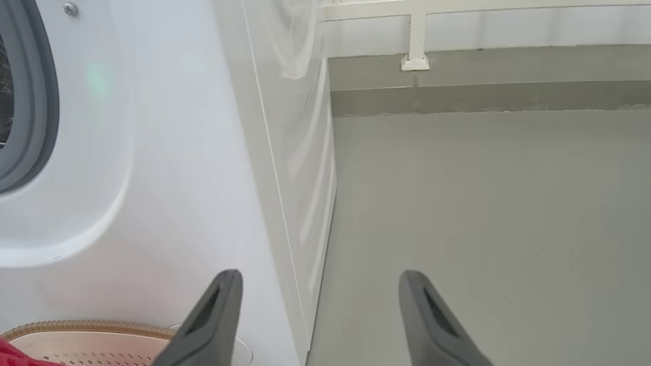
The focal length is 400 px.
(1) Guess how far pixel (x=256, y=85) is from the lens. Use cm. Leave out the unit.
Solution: 27.8
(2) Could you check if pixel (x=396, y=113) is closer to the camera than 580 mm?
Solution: nope
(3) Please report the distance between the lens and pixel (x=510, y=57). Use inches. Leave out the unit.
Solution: 42.8
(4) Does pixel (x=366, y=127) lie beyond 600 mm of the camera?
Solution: yep
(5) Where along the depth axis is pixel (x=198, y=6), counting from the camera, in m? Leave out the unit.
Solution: 0.215
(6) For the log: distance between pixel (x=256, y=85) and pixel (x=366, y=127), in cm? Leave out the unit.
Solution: 72.0
